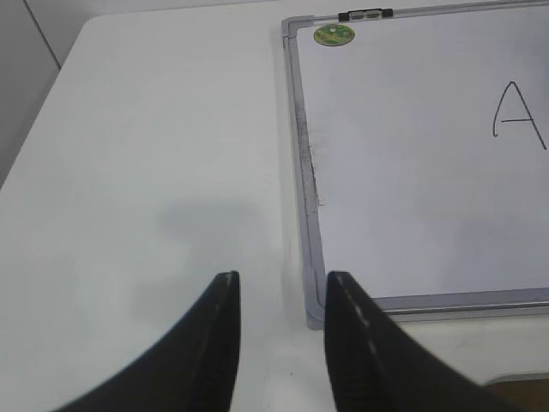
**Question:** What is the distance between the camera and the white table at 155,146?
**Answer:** 47.9 centimetres

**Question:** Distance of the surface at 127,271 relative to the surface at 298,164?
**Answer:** 19.6 centimetres

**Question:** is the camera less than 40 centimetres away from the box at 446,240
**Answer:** I don't see the box anywhere in the frame.

